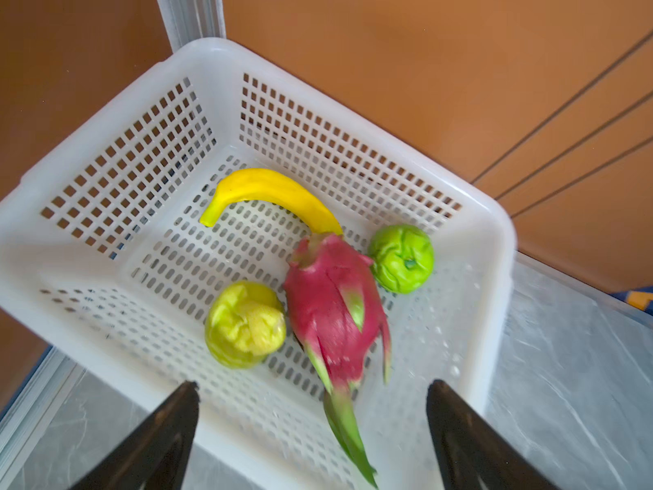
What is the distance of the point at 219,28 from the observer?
278mm

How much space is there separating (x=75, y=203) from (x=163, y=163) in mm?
86

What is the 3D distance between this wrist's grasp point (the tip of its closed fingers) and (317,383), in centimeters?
19.7

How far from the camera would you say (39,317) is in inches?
6.32

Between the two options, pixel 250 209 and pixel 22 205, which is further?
pixel 250 209

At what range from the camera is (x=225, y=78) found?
0.277 m

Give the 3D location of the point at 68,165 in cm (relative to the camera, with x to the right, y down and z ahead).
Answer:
(-19.2, -5.5, 19.3)

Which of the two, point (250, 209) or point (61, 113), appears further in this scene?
point (250, 209)

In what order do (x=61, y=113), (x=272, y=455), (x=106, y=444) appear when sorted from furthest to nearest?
(x=106, y=444)
(x=61, y=113)
(x=272, y=455)

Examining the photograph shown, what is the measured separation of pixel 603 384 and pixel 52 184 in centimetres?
58.8

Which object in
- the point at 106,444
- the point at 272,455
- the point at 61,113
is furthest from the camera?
the point at 106,444

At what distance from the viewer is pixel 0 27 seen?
0.141 meters

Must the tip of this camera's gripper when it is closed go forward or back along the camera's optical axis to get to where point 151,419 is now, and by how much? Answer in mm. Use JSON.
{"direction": "back", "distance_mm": 22}

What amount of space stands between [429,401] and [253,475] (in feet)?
0.414

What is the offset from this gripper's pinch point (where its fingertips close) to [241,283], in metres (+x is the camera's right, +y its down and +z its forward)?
(-0.069, -0.018, 0.141)

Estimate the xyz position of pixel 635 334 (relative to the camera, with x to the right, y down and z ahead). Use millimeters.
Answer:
(403, 109, 382)

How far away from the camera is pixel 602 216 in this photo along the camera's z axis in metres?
0.318

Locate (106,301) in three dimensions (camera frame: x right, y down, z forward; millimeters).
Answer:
(-176, 42, 211)

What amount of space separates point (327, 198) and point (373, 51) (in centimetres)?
15.0

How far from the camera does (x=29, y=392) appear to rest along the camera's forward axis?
8.98 inches

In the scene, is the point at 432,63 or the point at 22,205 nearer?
the point at 22,205

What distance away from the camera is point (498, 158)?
301 millimetres

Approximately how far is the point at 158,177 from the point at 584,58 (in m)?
0.368

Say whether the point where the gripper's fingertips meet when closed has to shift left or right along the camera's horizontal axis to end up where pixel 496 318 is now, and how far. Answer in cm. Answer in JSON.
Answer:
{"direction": "right", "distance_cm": 13.8}

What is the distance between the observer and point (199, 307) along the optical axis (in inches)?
10.66

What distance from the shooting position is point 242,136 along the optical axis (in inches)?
13.06

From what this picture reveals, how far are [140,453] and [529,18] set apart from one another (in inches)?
11.93
